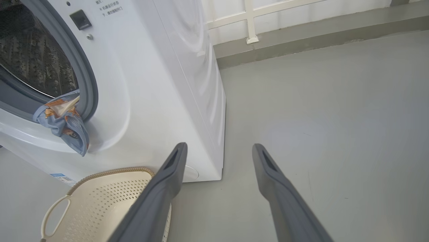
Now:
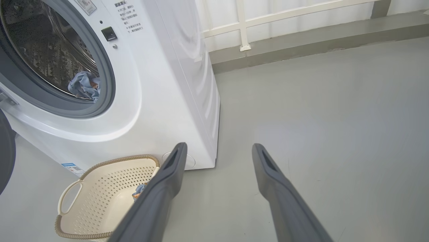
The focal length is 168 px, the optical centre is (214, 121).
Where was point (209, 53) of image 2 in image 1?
[214, 46]
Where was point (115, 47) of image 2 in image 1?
[90, 37]
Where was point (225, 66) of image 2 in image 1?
[231, 61]
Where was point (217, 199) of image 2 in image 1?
[225, 218]
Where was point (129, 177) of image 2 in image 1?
[124, 190]
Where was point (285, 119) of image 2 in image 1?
[301, 121]
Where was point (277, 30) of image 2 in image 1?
[286, 20]
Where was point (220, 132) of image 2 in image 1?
[226, 136]
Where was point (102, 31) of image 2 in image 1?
[71, 16]
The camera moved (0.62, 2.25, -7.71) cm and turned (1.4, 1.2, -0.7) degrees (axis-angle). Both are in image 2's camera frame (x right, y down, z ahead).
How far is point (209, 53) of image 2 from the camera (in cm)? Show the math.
Match in image 1: (214, 46)
Lens distortion: small
Without the rotation = (214, 46) rotated by (-1.4, -1.2, 0.7) degrees = (211, 51)
Shift in x = 211 − 209 = 2 px, too small to triangulate
Depth by eye ≈ 110.2 cm
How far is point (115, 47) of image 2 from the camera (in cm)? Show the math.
Match in image 1: (90, 37)
Lens distortion: small
Without the rotation = (90, 37) rotated by (-1.4, -1.2, 0.7) degrees = (87, 39)
Shift in x = 87 − 115 = -28 px
Pixels from centre = 87 − 214 = -127 px
Depth = (focal length × move right − pixels from centre × move ahead) / shift = (168 × 0.62 − (-127) × (-7.71)) / (-28) = (104.16 − 979.17) / (-28) = -875.01 / (-28) = 31.3 cm
